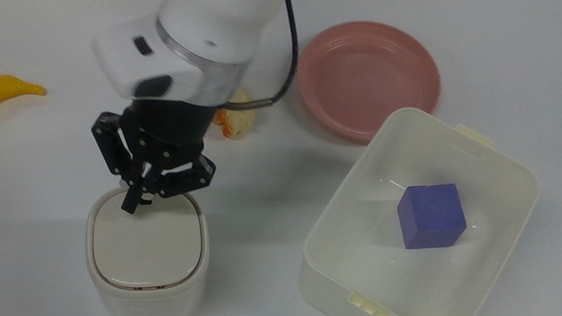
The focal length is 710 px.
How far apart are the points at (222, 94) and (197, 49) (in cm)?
5.1
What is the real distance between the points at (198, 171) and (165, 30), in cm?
16.4
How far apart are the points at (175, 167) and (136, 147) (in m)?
0.043
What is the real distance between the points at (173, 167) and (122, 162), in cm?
5.7
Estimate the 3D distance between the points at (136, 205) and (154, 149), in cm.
8.2
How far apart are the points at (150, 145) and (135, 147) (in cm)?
1.5
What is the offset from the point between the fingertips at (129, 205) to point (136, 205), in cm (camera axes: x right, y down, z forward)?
0.9, 0.0, -1.3
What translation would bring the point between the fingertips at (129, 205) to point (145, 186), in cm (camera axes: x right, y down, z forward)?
2.0, -1.8, -4.1
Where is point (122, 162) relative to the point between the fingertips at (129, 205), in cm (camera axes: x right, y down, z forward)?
-0.2, -4.2, -4.2
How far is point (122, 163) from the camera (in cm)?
70.3
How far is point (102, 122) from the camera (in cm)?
67.6
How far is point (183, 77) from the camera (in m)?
0.567
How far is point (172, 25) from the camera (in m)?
0.555
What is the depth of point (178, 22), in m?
0.551
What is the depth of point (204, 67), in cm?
56.5
